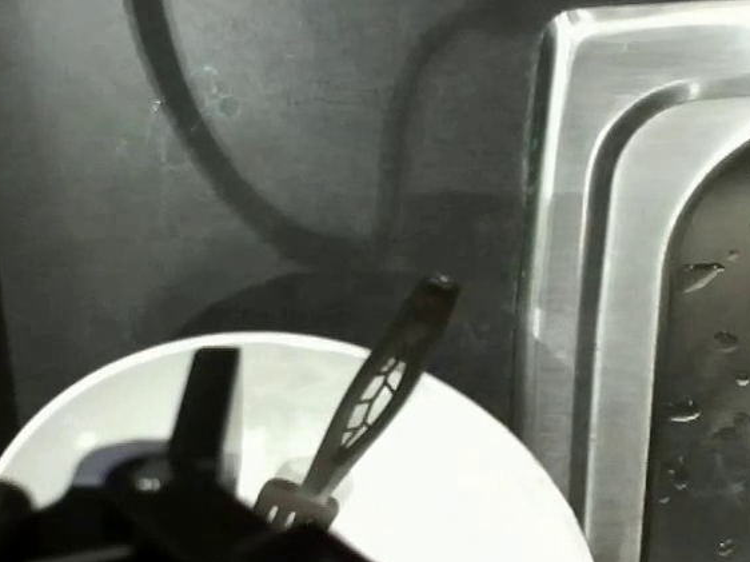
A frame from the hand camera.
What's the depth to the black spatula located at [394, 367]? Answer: 237 mm
